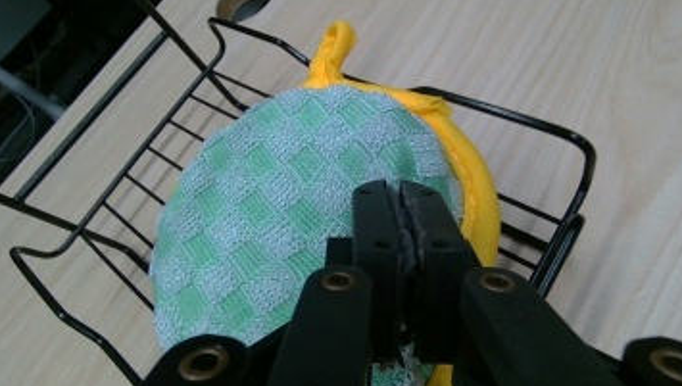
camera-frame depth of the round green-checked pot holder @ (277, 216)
approx. 127 mm

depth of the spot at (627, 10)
approx. 191 mm

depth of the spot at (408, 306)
approx. 86 mm

